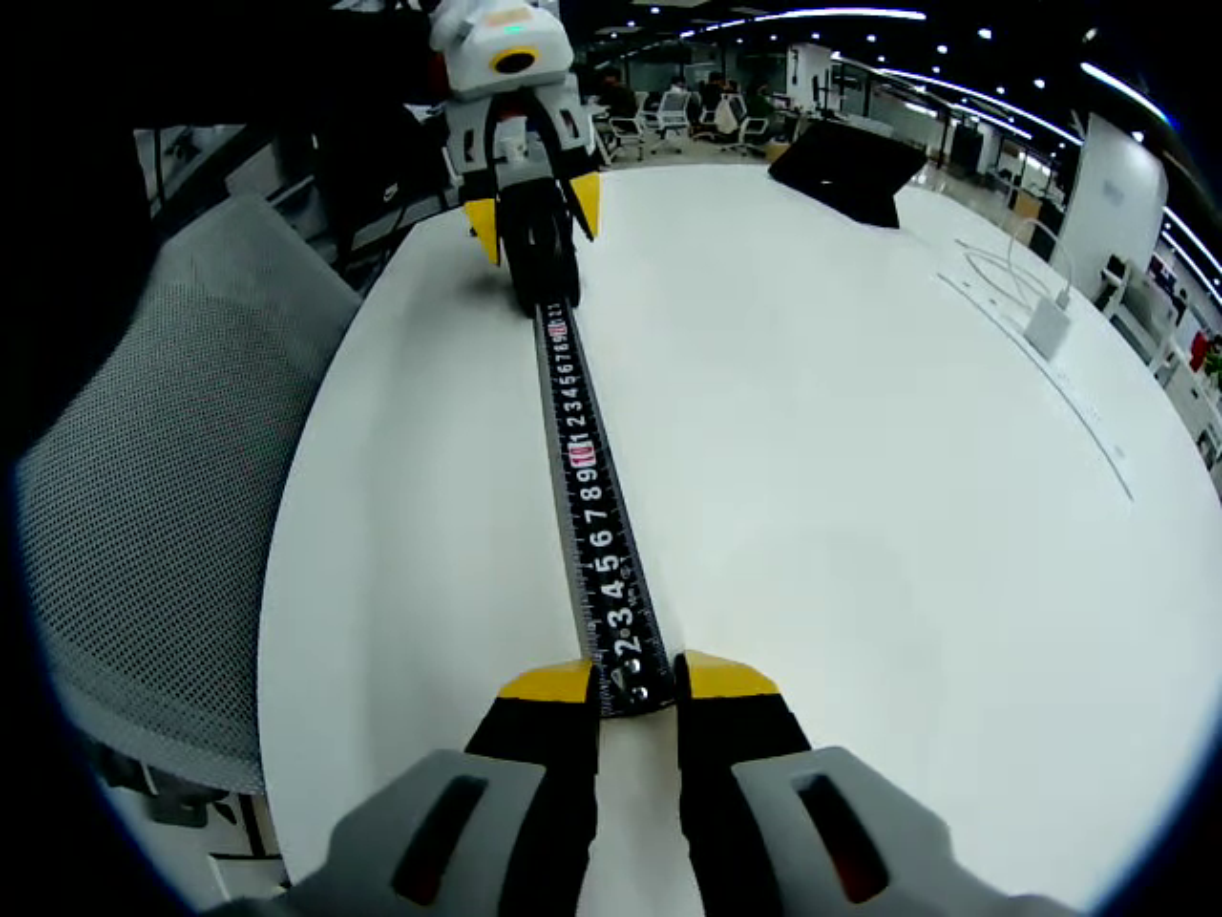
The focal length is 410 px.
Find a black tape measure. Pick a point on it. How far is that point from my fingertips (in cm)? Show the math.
Where the fingertips would meet: at (639, 655), depth ≈ 12.5 cm
Black tape measure: at (613, 606), depth ≈ 12.7 cm
Ahead = object depth − fingertip depth = 12.7 − 12.5 = 0.2 cm
Right of the fingertips ≈ -0.8 cm
Down from the fingertips ≈ -1.7 cm
Total distance = √(ahead² + right² + down²) = √(0.2² + (-0.8)² + (-1.7)²) = 1.9 cm
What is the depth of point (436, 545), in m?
0.16
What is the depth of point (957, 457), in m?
0.16
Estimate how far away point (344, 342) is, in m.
0.28
